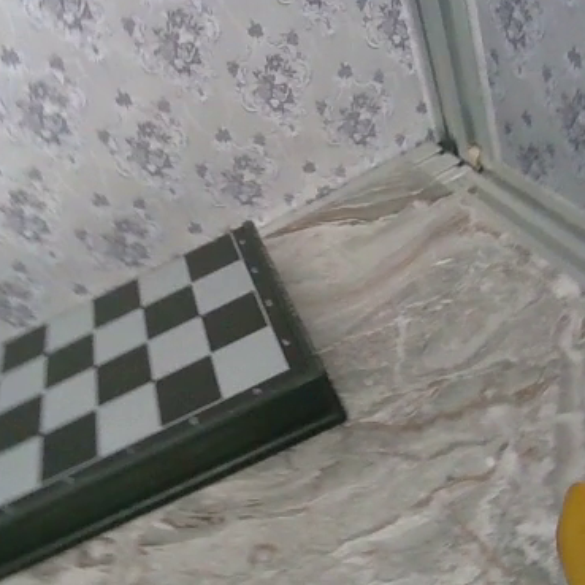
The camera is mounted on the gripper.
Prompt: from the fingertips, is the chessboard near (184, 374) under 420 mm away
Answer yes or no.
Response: yes

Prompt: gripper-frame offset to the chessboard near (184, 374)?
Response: 39 mm to the left; 140 mm down; 250 mm forward

